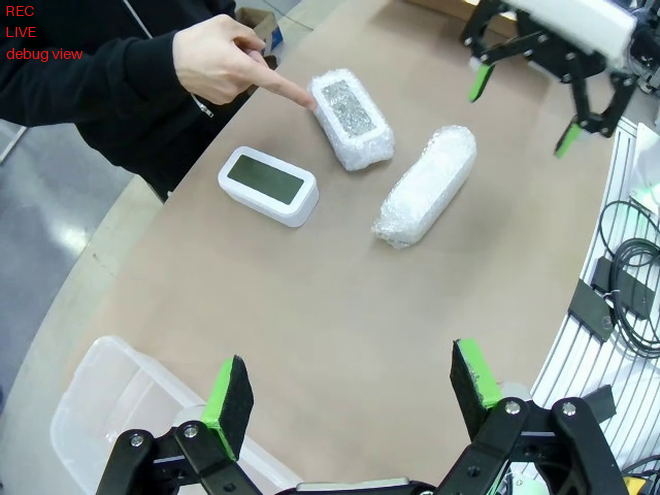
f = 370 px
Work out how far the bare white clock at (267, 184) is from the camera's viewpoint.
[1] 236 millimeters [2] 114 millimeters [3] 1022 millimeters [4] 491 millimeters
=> [4]
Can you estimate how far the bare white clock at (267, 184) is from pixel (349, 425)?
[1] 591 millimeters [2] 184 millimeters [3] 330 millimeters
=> [3]
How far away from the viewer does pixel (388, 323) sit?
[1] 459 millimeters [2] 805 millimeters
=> [1]
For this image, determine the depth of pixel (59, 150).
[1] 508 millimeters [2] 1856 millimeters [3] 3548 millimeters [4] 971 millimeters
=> [2]
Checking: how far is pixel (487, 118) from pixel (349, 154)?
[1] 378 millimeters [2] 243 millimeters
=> [2]
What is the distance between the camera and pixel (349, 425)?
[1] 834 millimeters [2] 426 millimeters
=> [2]
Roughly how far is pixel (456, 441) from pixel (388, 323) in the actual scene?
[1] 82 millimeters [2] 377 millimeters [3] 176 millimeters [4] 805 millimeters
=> [3]
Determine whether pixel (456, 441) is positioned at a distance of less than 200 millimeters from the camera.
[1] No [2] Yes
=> [1]
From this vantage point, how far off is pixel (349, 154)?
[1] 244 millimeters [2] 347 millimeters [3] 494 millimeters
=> [3]
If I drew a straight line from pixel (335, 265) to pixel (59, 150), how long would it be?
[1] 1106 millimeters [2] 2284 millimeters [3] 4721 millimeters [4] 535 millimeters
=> [2]
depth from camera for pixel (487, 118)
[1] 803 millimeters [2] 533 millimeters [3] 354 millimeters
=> [2]
